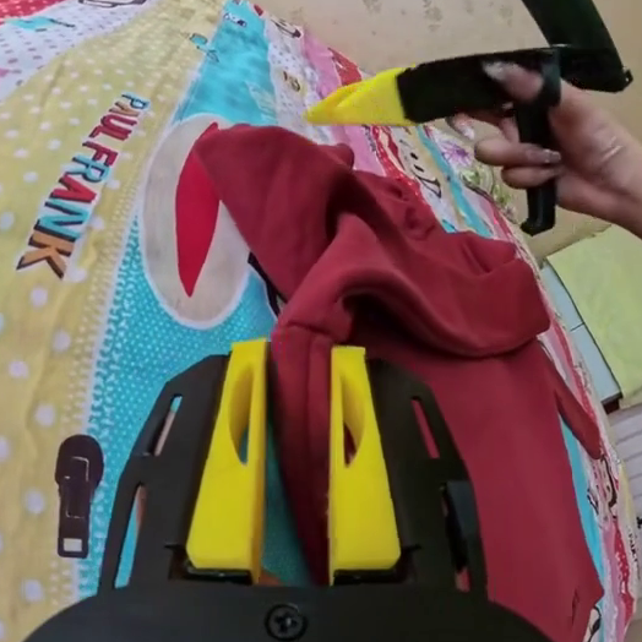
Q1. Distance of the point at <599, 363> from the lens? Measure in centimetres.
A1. The point at <599, 363> sits about 155.3 centimetres away.

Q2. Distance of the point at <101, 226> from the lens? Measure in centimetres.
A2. I'd estimate 14.7 centimetres.

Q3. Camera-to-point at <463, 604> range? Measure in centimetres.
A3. Roughly 4.4 centimetres from the viewpoint.

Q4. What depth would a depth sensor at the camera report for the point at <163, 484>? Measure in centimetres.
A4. Its depth is about 6.8 centimetres.

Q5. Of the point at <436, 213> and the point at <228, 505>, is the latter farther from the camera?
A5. no

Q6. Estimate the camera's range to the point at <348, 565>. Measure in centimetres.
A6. The depth is 5.7 centimetres.

